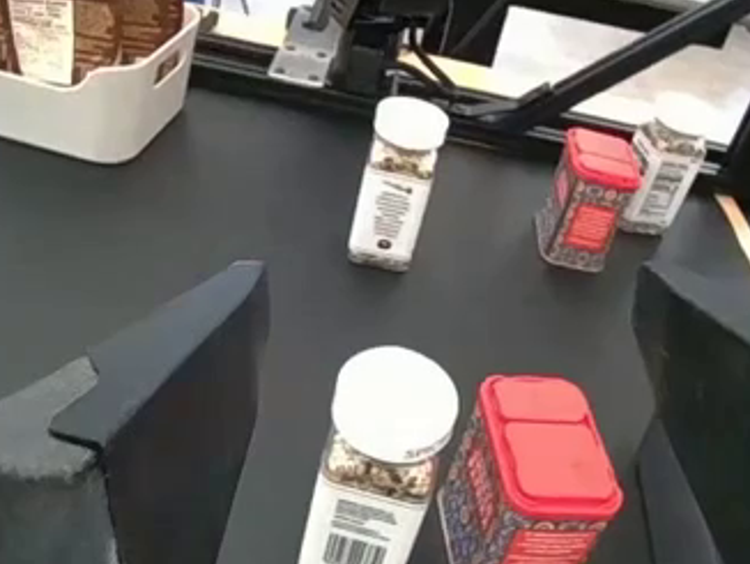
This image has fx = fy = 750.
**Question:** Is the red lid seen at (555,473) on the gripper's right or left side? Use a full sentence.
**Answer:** Relative to the end effector, the red lid seen at (555,473) falls on the right.

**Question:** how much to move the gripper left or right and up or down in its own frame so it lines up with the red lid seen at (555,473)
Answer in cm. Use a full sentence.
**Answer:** To center the red lid seen at (555,473) on the tool axis, the gripper moves 5.6 centimetres to the right and 14.8 centimetres down.

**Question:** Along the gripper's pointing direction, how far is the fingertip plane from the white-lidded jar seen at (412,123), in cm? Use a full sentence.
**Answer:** The remaining forward travel before the fingers are even with the white-lidded jar seen at (412,123) is 34.7 centimetres.

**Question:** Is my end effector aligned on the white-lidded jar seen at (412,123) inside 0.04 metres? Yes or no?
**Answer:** No

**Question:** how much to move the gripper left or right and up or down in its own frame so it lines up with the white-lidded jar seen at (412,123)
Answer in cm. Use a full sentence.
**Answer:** Aligning the claw with the white-lidded jar seen at (412,123) in the gripper frame takes 0.8 centimetres to the right and 6.9 centimetres down.

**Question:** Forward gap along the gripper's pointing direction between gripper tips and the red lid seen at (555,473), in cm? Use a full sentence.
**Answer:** The gripper's remaining advance to be level with the red lid seen at (555,473) is 13.3 centimetres.

